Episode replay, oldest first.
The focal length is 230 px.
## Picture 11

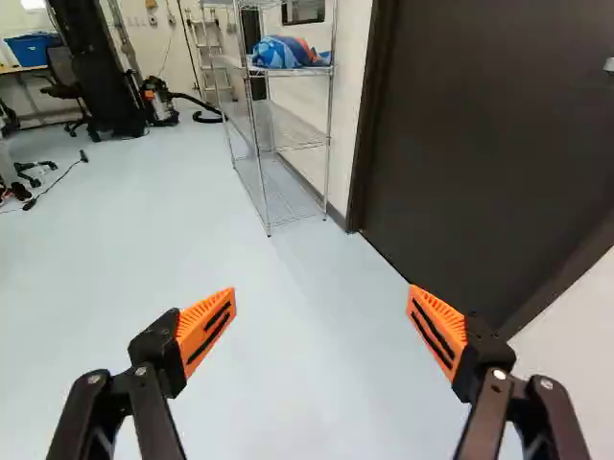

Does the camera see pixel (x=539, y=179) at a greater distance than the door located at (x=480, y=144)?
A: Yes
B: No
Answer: B
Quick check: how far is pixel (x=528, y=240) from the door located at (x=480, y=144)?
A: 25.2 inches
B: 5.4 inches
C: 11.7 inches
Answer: C
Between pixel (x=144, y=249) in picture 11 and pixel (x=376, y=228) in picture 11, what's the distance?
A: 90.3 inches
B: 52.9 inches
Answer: B
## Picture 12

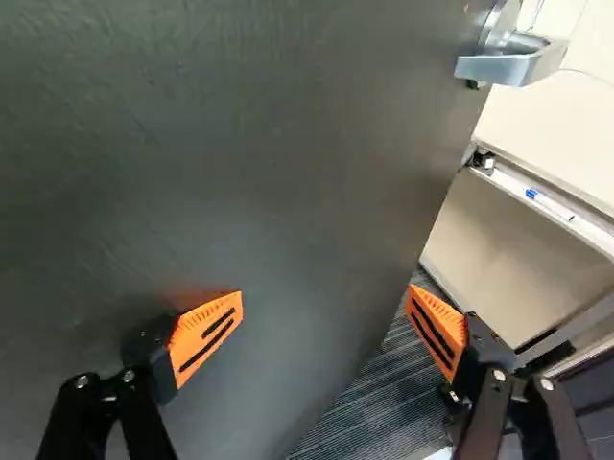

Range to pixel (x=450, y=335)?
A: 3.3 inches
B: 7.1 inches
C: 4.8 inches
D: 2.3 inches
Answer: C
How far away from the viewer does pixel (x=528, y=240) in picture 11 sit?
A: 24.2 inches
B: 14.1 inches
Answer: A
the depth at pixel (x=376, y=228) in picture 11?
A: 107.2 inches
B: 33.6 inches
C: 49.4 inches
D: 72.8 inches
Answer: C
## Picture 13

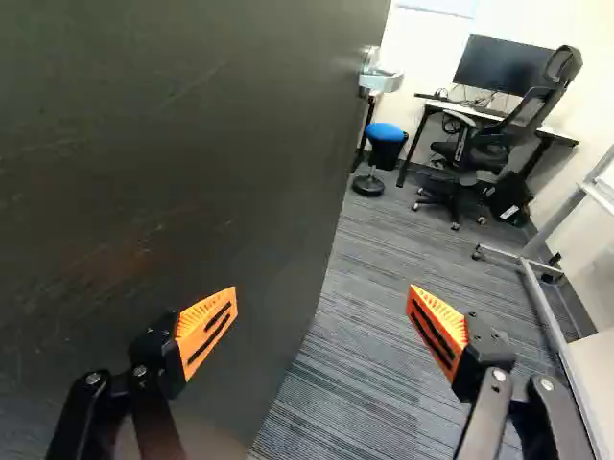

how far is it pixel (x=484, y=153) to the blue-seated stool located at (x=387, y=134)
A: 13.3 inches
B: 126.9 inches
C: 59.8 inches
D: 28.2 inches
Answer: D
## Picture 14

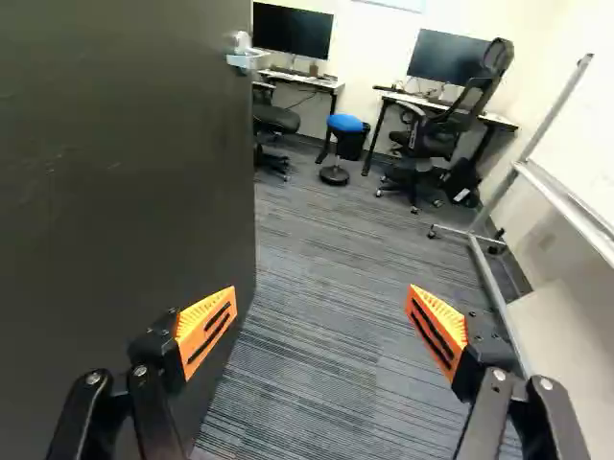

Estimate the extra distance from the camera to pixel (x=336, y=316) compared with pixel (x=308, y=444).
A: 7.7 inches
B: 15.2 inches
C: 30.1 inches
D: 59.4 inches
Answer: B
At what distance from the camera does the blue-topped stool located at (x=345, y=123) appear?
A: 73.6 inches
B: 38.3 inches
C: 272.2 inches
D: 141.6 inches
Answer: A
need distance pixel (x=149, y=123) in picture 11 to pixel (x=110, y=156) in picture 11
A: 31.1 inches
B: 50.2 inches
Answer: B
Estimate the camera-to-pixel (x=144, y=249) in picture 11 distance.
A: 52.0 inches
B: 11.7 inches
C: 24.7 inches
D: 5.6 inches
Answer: A
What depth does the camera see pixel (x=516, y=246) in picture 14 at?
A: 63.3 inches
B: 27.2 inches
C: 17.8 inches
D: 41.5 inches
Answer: A
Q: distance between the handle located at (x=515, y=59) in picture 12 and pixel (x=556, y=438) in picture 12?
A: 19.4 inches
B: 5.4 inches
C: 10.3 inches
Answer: C
